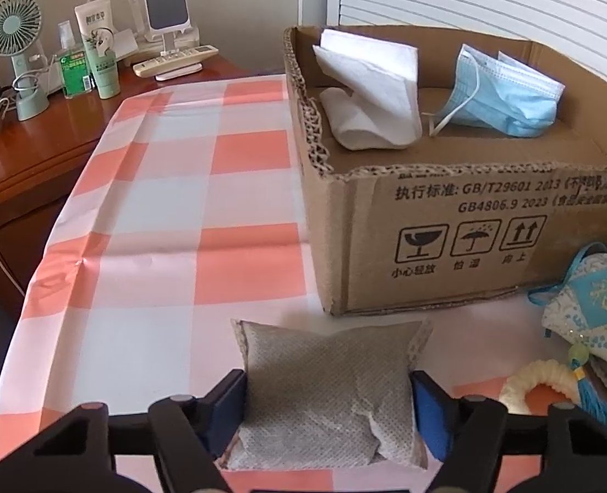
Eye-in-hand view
> Tell me the distance from the viewpoint to the white tissue located at (373, 94).
A. 9.9 inches B. 1.4 inches C. 5.1 inches D. 2.7 inches
A
> Any idea how far point (45, 323) is from the wooden nightstand located at (37, 154)?
A. 8.8 inches B. 14.5 inches
B
> Checking: how far is the blue face mask located at (505, 94) from my camera right now?
A. 22.0 inches B. 2.6 inches C. 10.8 inches D. 5.3 inches
C
> Report the depth value at the wooden nightstand located at (37, 154).
A. 17.4 inches B. 33.3 inches C. 63.7 inches
A
> What's the as-the-crow-flies distance from the cardboard box located at (499, 237) to point (132, 270)?
A. 7.2 inches B. 3.5 inches C. 14.7 inches
A
